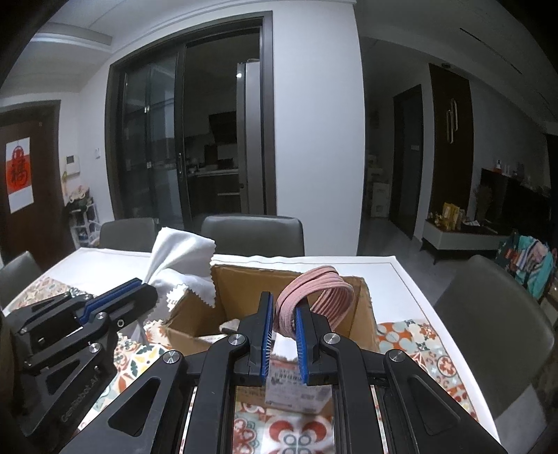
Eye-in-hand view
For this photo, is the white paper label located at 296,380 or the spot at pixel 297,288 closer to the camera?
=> the spot at pixel 297,288
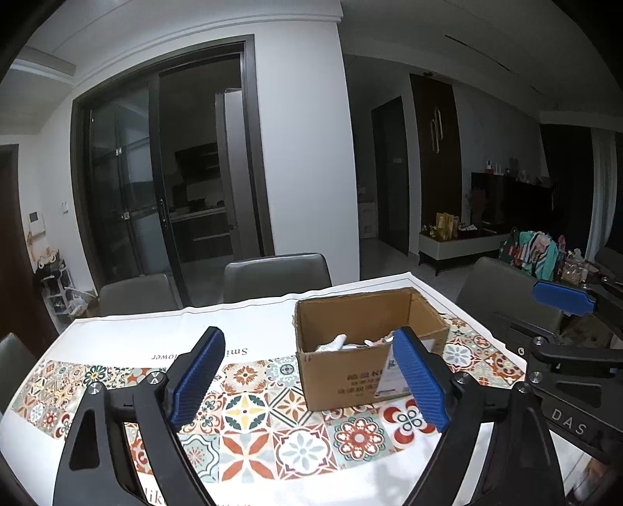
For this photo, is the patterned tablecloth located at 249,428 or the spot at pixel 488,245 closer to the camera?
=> the patterned tablecloth located at 249,428
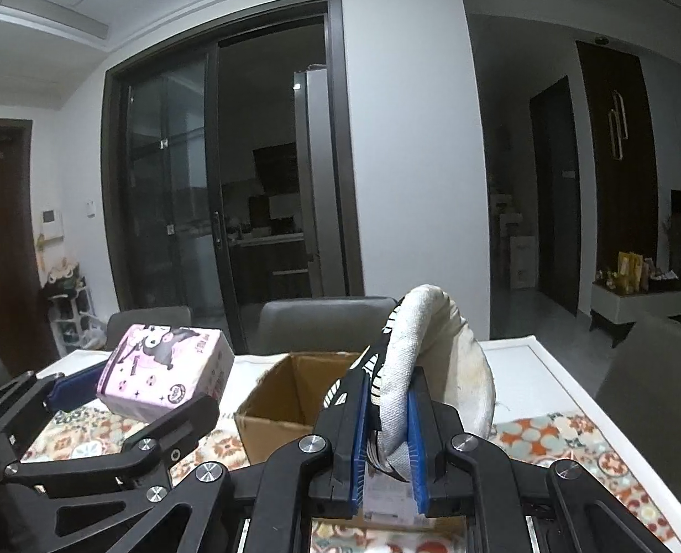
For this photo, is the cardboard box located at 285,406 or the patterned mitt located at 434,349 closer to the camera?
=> the patterned mitt
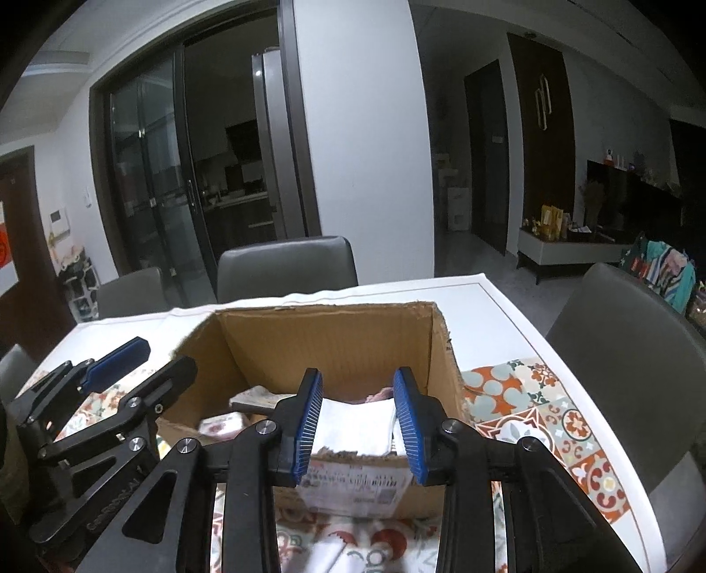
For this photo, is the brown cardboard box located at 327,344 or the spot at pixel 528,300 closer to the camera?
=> the brown cardboard box located at 327,344
